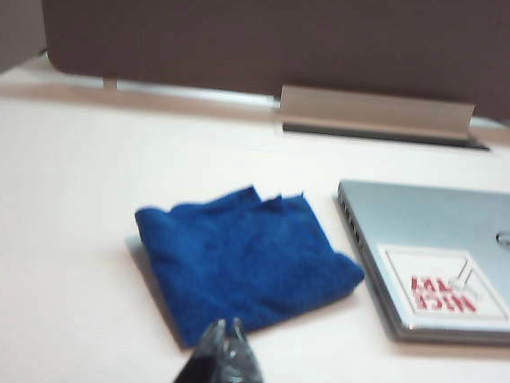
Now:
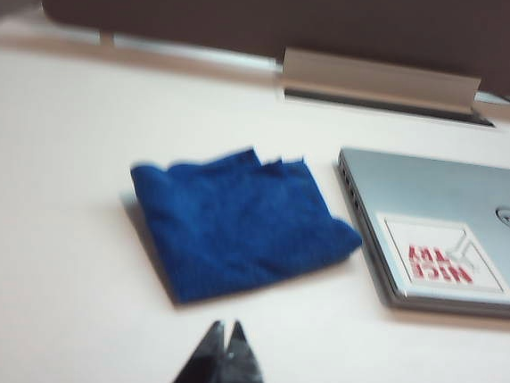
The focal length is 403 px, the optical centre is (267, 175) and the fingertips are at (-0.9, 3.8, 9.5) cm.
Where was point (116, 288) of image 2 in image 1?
[122, 334]
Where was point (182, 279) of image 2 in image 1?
[187, 322]
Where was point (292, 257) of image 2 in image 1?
[295, 294]
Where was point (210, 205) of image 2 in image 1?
[213, 245]
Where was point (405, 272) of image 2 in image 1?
[408, 304]
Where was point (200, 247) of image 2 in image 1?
[205, 288]
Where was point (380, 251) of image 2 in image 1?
[383, 284]
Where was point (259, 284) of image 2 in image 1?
[265, 323]
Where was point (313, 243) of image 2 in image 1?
[315, 278]
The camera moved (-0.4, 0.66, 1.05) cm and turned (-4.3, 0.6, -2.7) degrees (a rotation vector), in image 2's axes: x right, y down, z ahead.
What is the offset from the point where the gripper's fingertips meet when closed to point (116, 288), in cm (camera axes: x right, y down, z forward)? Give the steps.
Match in image 1: (122, 334)
Lens distortion: small
Without the rotation = (122, 334) rotated by (4.3, -0.6, 2.7) degrees = (115, 294)
Parallax in y = 294 - 288 = 6 px, too small to triangulate
Estimated depth ~ 28.0 cm
Right of the camera = (x - centre x) * depth / focal length = (116 - 267) * 28.0 / 403 = -10.5 cm
Down from the camera = (y - centre y) * depth / focal length = (288 - 175) * 28.0 / 403 = 7.9 cm
From the fingertips = (right, down, depth) - fingertips = (-10.5, 7.9, 28.0) - (-0.9, 3.8, 9.5) = (-9.6, 4.1, 18.5) cm
Would closing now pinch that exact spot? no
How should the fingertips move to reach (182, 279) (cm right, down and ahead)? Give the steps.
Match in image 1: (187, 322)
Lens distortion: small
Without the rotation = (187, 322) rotated by (4.3, -0.6, 2.7) degrees = (179, 285)
Parallax in y = 285 - 279 = 6 px, too small to triangulate
Estimated depth ~ 28.0 cm
Right of the camera = (x - centre x) * depth / focal length = (182 - 267) * 28.0 / 403 = -5.9 cm
Down from the camera = (y - centre y) * depth / focal length = (279 - 175) * 28.0 / 403 = 7.2 cm
From the fingertips = (right, down, depth) - fingertips = (-5.9, 7.2, 28.0) - (-0.9, 3.8, 9.5) = (-5.0, 3.4, 18.5) cm
Would closing now pinch that exact spot? no
